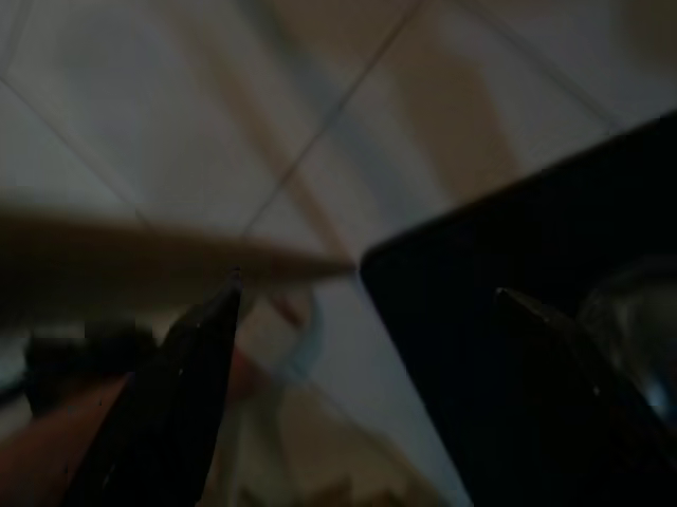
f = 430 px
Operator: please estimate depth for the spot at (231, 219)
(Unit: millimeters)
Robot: 701 mm
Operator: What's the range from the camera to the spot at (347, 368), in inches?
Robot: 27.3 in
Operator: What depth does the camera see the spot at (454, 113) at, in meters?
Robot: 0.569 m
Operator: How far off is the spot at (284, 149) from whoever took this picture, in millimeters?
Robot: 644 mm
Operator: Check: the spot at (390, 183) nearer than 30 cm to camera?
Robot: nope
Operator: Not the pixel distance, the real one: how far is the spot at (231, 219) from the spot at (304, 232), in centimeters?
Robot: 13.3 cm
